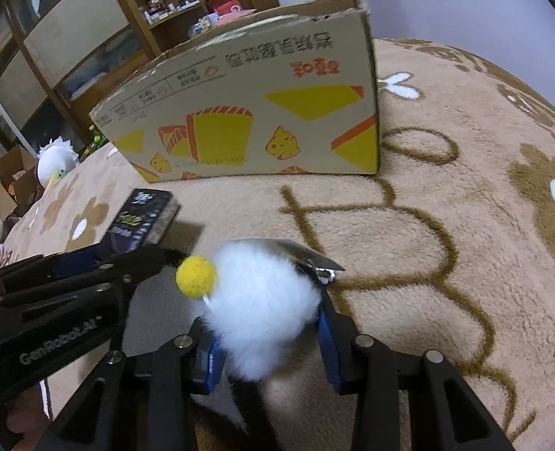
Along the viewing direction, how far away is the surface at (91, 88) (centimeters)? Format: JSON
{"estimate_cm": 97}
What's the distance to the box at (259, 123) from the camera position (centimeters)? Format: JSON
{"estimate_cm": 14}
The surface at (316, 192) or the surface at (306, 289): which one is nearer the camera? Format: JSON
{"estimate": "surface at (306, 289)"}
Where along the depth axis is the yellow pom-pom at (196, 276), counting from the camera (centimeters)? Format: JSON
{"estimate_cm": 8}
